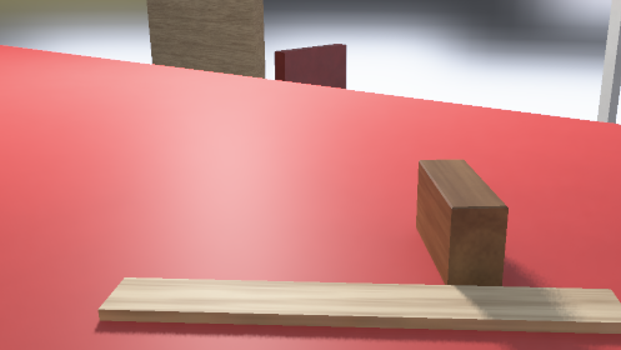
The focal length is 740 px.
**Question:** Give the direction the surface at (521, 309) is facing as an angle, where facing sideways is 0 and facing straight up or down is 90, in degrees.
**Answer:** 90

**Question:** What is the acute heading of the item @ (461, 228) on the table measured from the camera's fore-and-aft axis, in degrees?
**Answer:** 2

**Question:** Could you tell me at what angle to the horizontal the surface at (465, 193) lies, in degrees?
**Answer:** 0

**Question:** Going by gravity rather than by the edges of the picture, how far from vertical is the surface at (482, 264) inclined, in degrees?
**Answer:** 0

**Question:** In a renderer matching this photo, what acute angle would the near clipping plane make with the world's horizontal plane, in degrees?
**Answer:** 75

